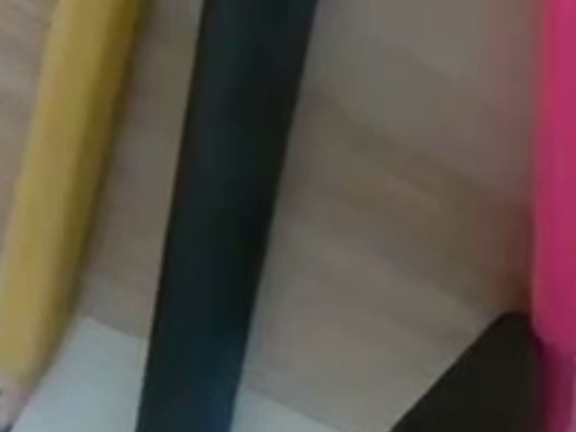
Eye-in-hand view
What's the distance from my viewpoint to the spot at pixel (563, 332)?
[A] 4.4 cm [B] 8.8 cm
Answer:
[B]
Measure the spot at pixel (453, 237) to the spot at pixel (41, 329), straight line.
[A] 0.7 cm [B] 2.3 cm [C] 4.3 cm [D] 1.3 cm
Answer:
[C]
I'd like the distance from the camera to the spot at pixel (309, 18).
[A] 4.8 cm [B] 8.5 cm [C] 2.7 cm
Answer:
[B]
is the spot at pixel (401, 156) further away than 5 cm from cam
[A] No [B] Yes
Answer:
[B]
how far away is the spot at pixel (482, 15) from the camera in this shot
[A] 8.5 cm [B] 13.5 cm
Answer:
[A]
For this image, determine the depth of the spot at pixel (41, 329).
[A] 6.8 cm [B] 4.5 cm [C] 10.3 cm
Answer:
[C]
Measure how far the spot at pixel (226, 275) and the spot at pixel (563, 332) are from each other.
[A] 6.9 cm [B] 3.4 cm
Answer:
[B]
